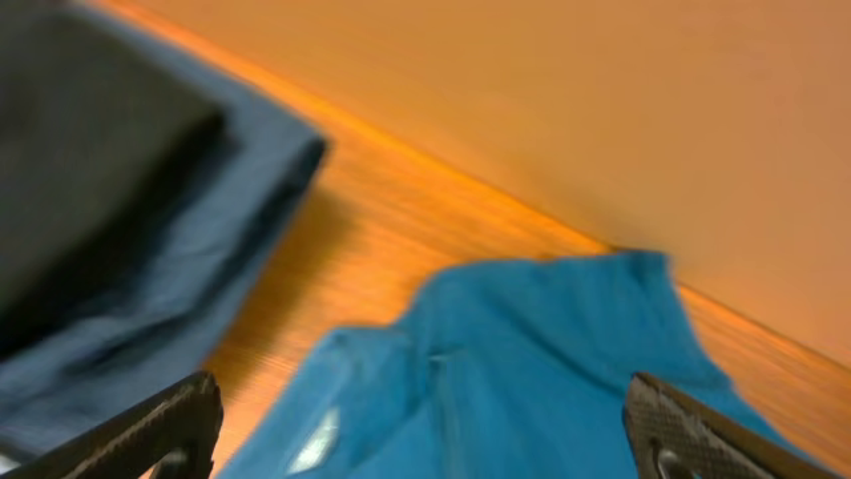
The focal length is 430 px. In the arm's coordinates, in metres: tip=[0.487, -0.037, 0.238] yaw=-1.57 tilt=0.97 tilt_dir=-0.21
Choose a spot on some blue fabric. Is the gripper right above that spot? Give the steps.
Blue fabric: pixel (476, 391)
Spot straight below the gripper: (321, 440)
Offset right in the image ≈ 0.119 m
Offset up in the image ≈ 0.039 m
Image right, in the arm's axes = (cos(yaw), sin(yaw)) = (cos(-1.57), sin(-1.57)) = (0.001, -1.000)
Image up, in the arm's axes = (-sin(yaw), cos(yaw)) = (1.000, 0.001)
Move = offset right × image right + offset up × image up = 0.119 × (0.001, -1.000) + 0.039 × (1.000, 0.001) = (0.039, -0.119) m
Goal = tip + move = (0.487, -0.037) + (0.039, -0.119) = (0.526, -0.156) m
Length of the move = √(0.039² + (-0.119)²) = 0.125 m
Lined up (within 0.02 m)? 0.125 ≥ 0.02, so no
